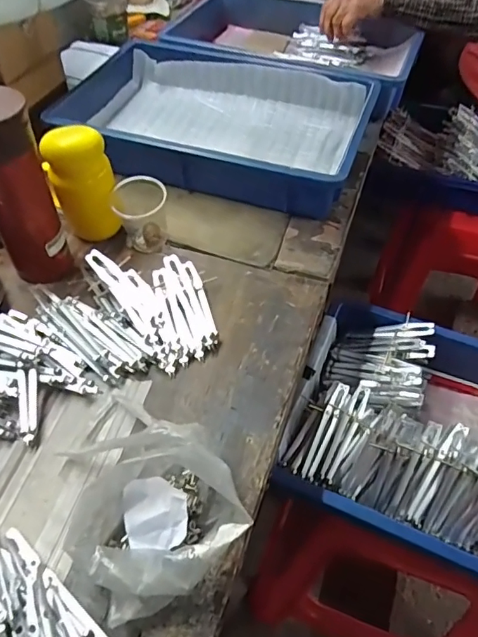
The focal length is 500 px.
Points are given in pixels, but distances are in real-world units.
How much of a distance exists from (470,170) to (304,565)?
0.718m

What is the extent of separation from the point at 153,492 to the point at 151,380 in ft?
0.413

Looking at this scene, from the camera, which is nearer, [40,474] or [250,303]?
[40,474]

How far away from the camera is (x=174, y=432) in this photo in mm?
413

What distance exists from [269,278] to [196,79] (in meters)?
0.451

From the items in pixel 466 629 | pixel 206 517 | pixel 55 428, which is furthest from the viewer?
pixel 466 629

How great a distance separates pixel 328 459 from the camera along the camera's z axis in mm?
563

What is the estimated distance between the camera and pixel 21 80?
2.356 feet

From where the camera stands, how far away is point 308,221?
2.210ft

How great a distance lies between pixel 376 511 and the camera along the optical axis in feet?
1.789

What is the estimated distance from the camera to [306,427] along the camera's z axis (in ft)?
1.886

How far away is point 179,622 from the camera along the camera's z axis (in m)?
0.378

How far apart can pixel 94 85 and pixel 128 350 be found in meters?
0.488

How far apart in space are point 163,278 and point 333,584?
2.361ft

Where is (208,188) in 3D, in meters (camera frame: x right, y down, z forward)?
(-0.043, -0.180, 0.695)

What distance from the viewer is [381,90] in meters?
0.754

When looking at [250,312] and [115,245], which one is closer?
[250,312]

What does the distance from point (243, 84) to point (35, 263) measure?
1.600 ft

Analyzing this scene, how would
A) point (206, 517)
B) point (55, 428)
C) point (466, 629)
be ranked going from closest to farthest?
point (206, 517)
point (55, 428)
point (466, 629)

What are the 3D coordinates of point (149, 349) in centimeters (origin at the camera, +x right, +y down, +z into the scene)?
(-9.4, 3.2, 52.7)

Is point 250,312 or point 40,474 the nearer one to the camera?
point 40,474

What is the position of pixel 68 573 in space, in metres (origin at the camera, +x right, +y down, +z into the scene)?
(-0.135, 0.203, 0.399)

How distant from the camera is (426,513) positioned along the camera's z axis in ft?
1.743
